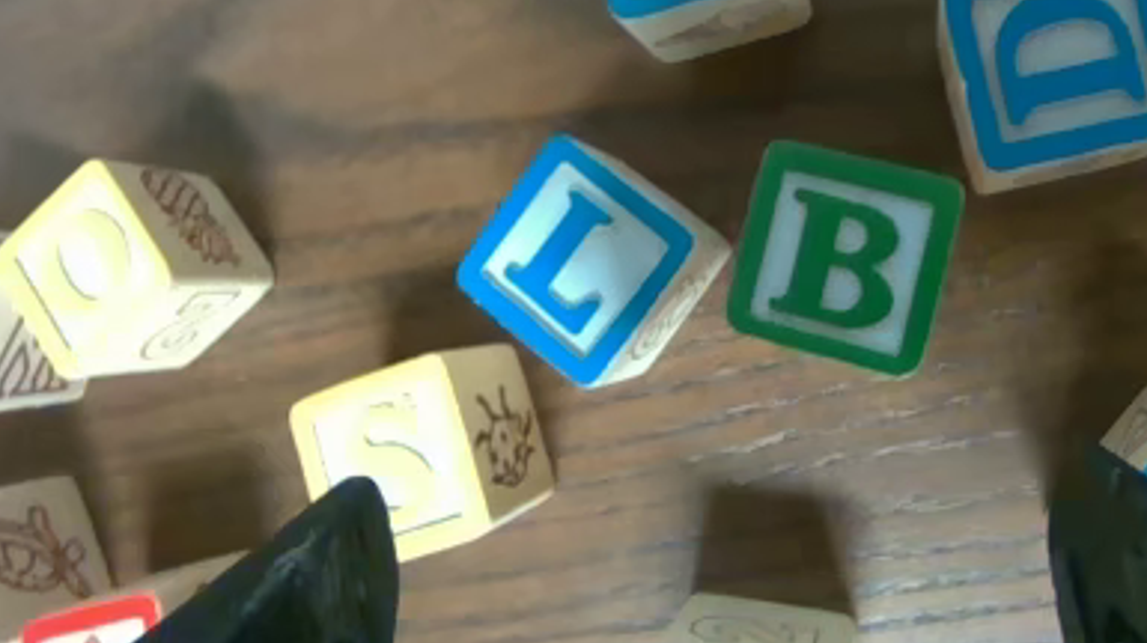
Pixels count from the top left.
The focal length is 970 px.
Question: If a box is put right beside the pale yellow-faced cube at [421, 427] on its left-hand side in the picture, is it horizontally closer to the green block at [853, 221] than the pale yellow-faced cube at [421, 427] is?
Answer: No

Question: Imagine looking back at the camera from the far side of the scene. Would the pale yellow-faced cube at [421, 427] be on your left or right compared to the green block at [853, 221]?
Answer: Right

Question: When handing tools across in bottom-to-top image order, which of the pale yellow-faced cube at [421, 427] or the green block at [853, 221] passes over last?
Answer: The green block

Question: Calling sorted(objects, key=lambda o: o.y) on pixel coordinates with y pointing down, which is last, the green block at [853, 221] or the pale yellow-faced cube at [421, 427]?
Answer: The pale yellow-faced cube

